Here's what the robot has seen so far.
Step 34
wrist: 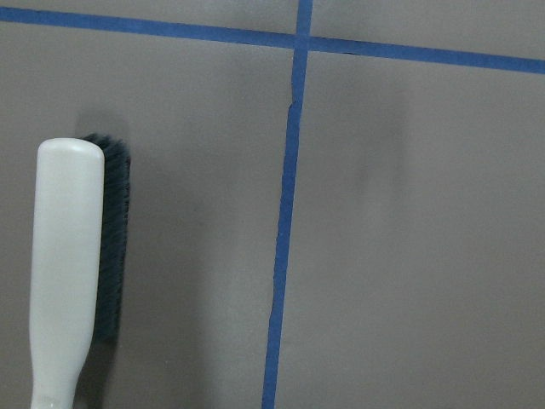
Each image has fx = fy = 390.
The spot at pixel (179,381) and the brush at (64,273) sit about 0.126 meters from each other.
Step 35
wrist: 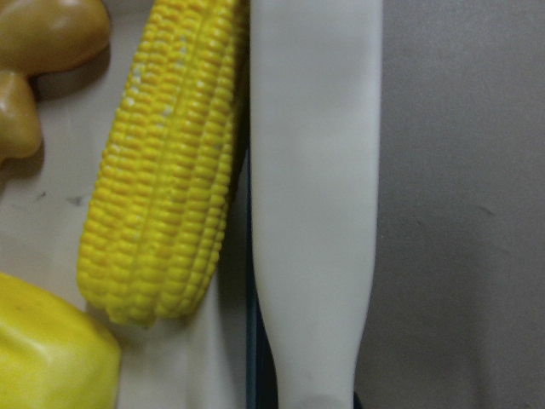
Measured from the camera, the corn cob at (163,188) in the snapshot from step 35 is 0.143 meters away.
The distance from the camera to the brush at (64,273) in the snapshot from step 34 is 0.249 meters.
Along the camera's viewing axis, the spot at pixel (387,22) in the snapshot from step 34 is 0.286 meters out.
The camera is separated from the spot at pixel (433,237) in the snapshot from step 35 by 0.199 meters.
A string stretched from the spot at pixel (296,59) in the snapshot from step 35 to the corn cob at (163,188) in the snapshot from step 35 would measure 0.066 meters.
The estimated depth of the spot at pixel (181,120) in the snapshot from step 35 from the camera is 0.142 meters.
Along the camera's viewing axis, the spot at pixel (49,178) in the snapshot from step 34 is 0.240 meters out.
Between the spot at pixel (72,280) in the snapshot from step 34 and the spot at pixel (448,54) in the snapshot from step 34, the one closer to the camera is the spot at pixel (72,280) in the snapshot from step 34.
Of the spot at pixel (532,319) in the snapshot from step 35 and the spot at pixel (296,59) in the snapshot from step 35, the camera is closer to the spot at pixel (296,59) in the snapshot from step 35.
